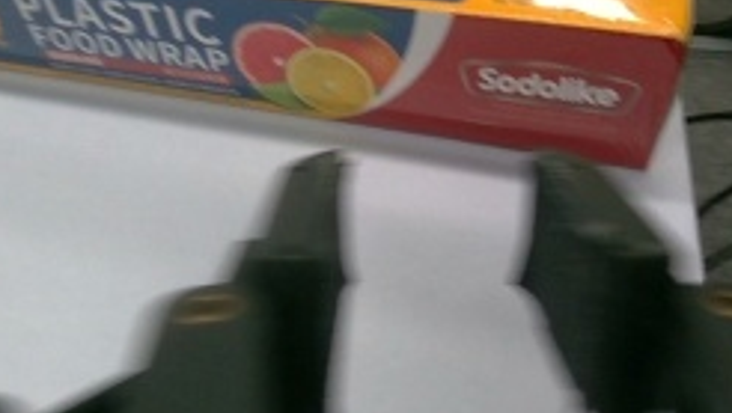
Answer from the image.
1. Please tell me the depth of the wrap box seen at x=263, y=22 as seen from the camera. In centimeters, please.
21.3
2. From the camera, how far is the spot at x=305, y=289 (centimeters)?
7.7
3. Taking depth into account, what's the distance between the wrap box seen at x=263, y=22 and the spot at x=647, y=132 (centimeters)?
12.7
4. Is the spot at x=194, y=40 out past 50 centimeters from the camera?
no
